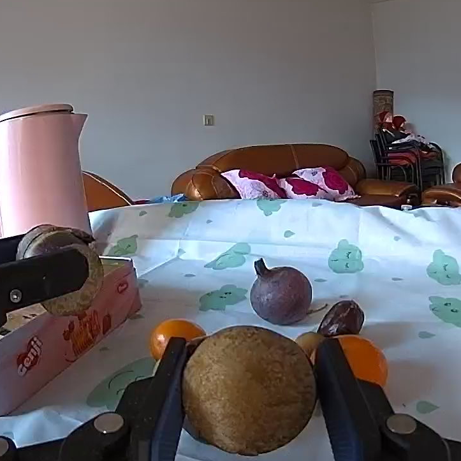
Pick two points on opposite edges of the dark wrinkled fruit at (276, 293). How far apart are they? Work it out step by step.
Physical size ≈ 4.9 cm
Edges: (252, 287), (310, 302)
Apparent size = √((310 − 252)² + (302 − 287)²) = 60 px
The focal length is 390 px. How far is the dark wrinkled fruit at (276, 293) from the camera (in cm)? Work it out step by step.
Depth = focal length × physical size / apparent size = 390 × 4.9 / 60 = 31.9 cm
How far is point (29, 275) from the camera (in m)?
0.134
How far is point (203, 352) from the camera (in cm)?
10.4
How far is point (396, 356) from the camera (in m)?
0.260
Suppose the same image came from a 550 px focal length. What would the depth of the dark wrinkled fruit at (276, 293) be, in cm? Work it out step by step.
Depth = focal length × physical size / apparent size = 550 × 4.9 / 60 = 44.9 cm
